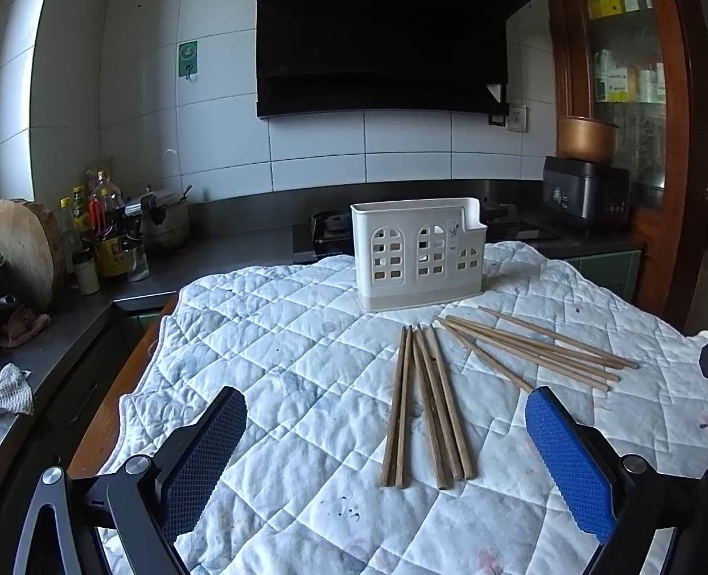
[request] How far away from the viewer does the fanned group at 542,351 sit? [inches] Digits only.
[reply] 14.2
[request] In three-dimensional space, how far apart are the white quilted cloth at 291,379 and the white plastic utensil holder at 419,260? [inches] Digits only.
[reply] 9.5
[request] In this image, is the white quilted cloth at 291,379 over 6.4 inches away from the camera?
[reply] yes
